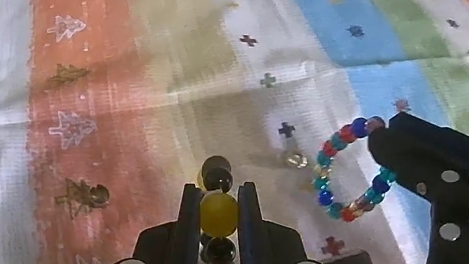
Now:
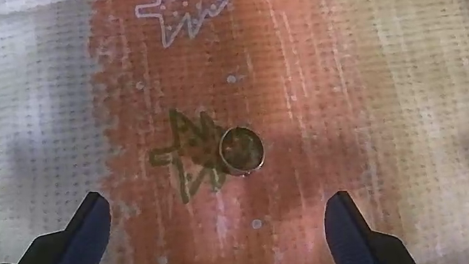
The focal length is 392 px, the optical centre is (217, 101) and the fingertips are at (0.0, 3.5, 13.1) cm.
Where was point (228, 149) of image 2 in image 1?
[93, 196]
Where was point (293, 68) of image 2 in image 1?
[126, 158]
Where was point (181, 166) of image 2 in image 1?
[70, 203]
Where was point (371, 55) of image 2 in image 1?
[169, 150]
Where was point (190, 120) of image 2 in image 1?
[75, 183]
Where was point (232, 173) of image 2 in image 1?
[95, 207]
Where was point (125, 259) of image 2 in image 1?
[43, 247]
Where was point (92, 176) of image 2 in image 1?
[27, 210]
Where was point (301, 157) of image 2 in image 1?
[129, 200]
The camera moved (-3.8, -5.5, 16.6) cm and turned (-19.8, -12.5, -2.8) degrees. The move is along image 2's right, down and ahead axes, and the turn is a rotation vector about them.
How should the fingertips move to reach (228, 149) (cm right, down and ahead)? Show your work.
Match in image 1: (93, 196)
Lens distortion: too large to triangulate
Depth by eye ≈ 15.8 cm
Right of the camera = (x − centre x) × depth ÷ focal length = (228 − 217) × 15.8 ÷ 392 = 0.4 cm
Down from the camera = (y − centre y) × depth ÷ focal length = (149 − 101) × 15.8 ÷ 392 = 1.9 cm
From the fingertips = (right, down, depth) − fingertips = (0.4, 1.9, 15.8) − (0.0, 3.5, 13.1) = (0.4, -1.6, 2.7) cm
Between the fingers? no
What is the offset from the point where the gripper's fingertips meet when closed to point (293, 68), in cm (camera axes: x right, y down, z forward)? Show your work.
Match in image 1: (126, 158)
Lens distortion: too large to triangulate
Depth by eye ≈ 16.7 cm
Right of the camera = (x − centre x) × depth ÷ focal length = (293 − 217) × 16.7 ÷ 392 = 3.2 cm
Down from the camera = (y − centre y) × depth ÷ focal length = (68 − 101) × 16.7 ÷ 392 = -1.4 cm
From the fingertips = (right, down, depth) − fingertips = (3.2, -1.4, 16.7) − (0.0, 3.5, 13.1) = (3.2, -4.9, 3.6) cm
Between the fingers? no
